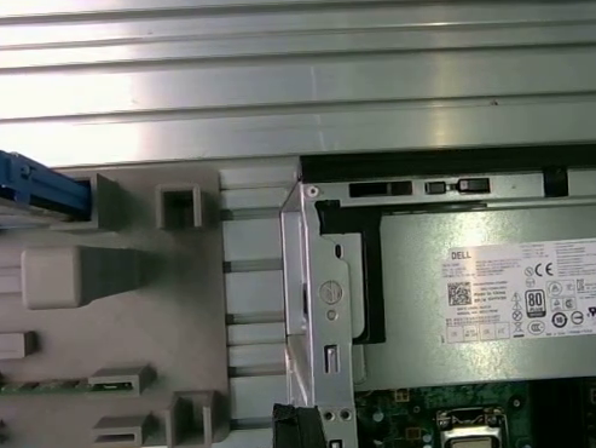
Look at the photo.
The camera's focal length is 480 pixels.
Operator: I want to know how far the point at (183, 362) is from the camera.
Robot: 34.9 centimetres
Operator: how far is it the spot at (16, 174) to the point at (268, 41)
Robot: 22.6 centimetres
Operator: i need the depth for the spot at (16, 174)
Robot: 21.9 centimetres
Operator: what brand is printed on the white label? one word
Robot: Dell
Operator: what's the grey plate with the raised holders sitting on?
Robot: It's sitting on the silver ridged surface.
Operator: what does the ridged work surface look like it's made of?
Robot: It looks like bare metal, probably aluminium.
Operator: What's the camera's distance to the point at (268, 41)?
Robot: 37.6 centimetres
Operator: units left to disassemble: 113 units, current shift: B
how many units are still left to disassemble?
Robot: There are 113 units left to disassemble.
